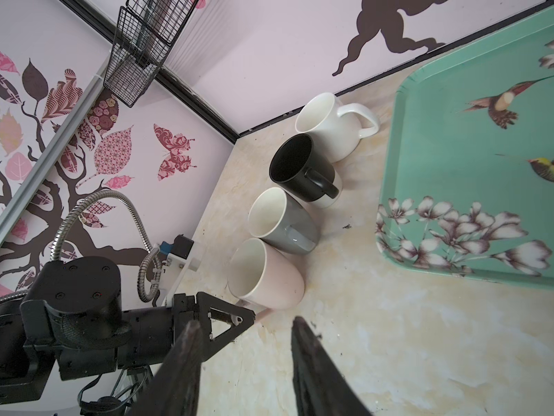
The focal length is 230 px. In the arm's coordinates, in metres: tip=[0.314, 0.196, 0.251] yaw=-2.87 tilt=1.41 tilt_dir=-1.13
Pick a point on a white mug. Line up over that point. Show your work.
White mug: pixel (328, 122)
Going straight down, the gripper lands at: (438, 413)
Gap right in the picture ≈ 0.055 m (measured in the arm's xy plane; from this camera angle, the point appears left of the landing spot)
Gap up in the picture ≈ 0.320 m
Picture right, in the arm's axes = (cos(yaw), sin(yaw)) = (cos(-2.87), sin(-2.87)) = (-0.963, -0.268)
Picture up, in the arm's axes = (-sin(yaw), cos(yaw)) = (0.268, -0.963)
Move = gap right × picture right + gap up × picture up = 0.055 × (-0.963, -0.268) + 0.320 × (0.268, -0.963) = (0.033, -0.323) m
Goal = tip + move = (0.314, 0.196) + (0.033, -0.323) = (0.347, -0.127) m
Distance to move = √(0.033² + (-0.323)²) = 0.325 m
Lined up to begin with (within 0.02 m)? 0.325 ≥ 0.02, so no
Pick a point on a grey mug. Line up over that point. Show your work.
Grey mug: pixel (284, 219)
Going straight down, the gripper lands at: (438, 413)
Gap right in the picture ≈ -0.054 m
Gap up in the picture ≈ 0.189 m
Picture right, in the arm's axes = (cos(yaw), sin(yaw)) = (cos(-2.87), sin(-2.87)) = (-0.963, -0.268)
Picture up, in the arm's axes = (-sin(yaw), cos(yaw)) = (0.268, -0.963)
Move = gap right × picture right + gap up × picture up = -0.054 × (-0.963, -0.268) + 0.189 × (0.268, -0.963) = (0.103, -0.168) m
Goal = tip + move = (0.314, 0.196) + (0.103, -0.168) = (0.417, 0.028) m
Distance to move = √(0.103² + (-0.168)²) = 0.197 m
Lined up to begin with (within 0.02 m)? 0.197 ≥ 0.02, so no
